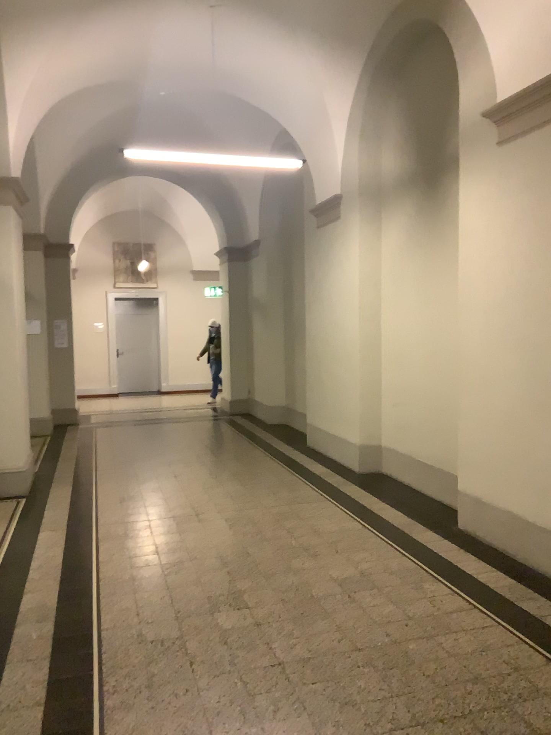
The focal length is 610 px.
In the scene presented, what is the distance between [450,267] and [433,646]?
2731 millimetres

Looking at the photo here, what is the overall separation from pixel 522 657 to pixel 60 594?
2.55 m

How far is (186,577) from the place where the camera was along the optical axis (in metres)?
3.86

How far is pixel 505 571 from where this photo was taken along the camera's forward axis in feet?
12.6

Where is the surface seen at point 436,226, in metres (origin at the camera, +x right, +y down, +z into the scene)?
(1.25, -1.02, 4.73)

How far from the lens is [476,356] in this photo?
14.4ft

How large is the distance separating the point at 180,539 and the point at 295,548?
87 centimetres

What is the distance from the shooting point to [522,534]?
3.95m

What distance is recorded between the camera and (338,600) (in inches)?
138

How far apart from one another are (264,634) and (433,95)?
4.03m

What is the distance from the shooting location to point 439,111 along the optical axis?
15.3ft

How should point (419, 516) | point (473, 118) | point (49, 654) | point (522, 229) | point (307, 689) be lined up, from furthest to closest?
point (419, 516) > point (473, 118) > point (522, 229) > point (49, 654) > point (307, 689)

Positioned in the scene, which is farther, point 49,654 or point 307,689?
point 49,654

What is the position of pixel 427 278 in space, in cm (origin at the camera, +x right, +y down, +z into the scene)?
(122, -64, 486)

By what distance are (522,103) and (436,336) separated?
1.75 m

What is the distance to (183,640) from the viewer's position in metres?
3.08

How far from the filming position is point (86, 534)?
15.2ft

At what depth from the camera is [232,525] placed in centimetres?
480

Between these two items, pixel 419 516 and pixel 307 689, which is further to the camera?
pixel 419 516

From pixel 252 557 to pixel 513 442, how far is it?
190 centimetres

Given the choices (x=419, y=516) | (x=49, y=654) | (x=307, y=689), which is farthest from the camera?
(x=419, y=516)

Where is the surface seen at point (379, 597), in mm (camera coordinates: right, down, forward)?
(604, 1373, 3537)
